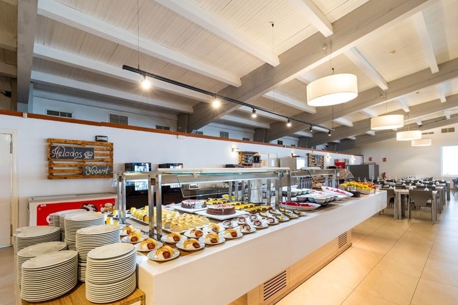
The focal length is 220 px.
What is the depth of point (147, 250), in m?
1.50
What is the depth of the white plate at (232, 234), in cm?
171.3
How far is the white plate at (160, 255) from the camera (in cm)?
134.3
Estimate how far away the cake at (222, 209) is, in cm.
238.5
